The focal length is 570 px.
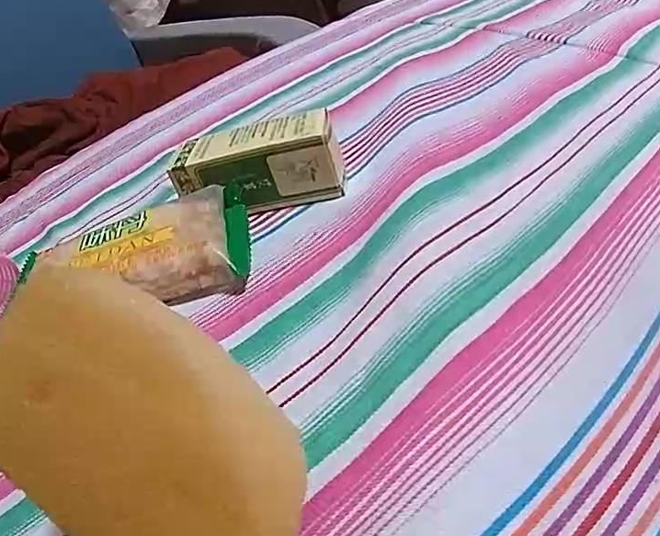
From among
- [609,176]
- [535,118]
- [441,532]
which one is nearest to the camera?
[441,532]

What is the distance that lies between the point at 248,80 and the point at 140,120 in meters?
0.089

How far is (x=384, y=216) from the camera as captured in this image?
217 mm

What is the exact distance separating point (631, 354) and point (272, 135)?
0.163 meters

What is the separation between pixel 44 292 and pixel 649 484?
0.417ft

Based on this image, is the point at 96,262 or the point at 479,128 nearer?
the point at 96,262

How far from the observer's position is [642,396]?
4.96 inches

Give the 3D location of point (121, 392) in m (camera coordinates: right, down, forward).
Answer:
(-0.027, 0.016, 0.068)

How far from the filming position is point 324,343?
0.169m

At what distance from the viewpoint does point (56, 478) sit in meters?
0.064

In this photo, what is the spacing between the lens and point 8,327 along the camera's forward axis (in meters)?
0.070

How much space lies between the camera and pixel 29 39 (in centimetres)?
79.2

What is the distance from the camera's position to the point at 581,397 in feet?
0.429

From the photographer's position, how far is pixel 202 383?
72 mm

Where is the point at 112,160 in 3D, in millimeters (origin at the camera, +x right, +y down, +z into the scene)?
(-142, -76, 357)

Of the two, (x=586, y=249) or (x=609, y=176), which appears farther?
(x=609, y=176)

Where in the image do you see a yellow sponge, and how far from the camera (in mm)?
[130,444], 66 mm
